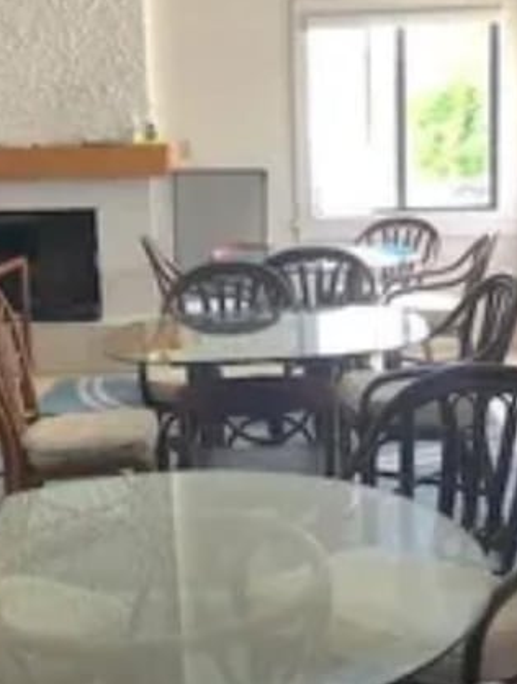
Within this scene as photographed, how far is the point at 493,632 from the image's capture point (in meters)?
2.02

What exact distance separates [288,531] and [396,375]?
42.5 inches

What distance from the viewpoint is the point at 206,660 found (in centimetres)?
162

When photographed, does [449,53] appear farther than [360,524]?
Yes

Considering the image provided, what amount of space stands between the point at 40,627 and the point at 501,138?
579cm

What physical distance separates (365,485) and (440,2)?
5.06 meters

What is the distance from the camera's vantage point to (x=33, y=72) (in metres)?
6.94

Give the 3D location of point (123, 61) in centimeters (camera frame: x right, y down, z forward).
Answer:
(-78, -161, 691)

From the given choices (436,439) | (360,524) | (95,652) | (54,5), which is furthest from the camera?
(54,5)

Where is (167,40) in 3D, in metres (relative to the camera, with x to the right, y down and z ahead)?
(-0.53, -1.76, 6.99)

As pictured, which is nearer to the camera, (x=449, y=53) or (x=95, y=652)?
(x=95, y=652)

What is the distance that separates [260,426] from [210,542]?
294cm

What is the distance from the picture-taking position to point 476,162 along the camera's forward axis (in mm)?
7134

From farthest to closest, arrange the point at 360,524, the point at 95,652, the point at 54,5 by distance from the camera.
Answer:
1. the point at 54,5
2. the point at 360,524
3. the point at 95,652

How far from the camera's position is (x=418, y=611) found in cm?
178

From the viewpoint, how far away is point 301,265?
484 cm

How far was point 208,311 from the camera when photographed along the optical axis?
14.4 feet

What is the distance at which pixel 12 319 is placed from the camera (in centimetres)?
379

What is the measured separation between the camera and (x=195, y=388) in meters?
3.70

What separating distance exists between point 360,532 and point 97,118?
5.22 metres

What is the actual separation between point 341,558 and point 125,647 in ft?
1.51

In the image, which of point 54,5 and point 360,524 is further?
point 54,5

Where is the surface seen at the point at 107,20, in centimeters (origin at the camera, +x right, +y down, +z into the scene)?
(-86, -184, 686)
